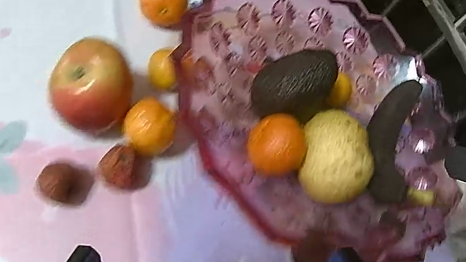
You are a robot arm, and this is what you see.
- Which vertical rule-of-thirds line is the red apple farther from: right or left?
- right
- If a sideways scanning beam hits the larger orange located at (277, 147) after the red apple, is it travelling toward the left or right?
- right
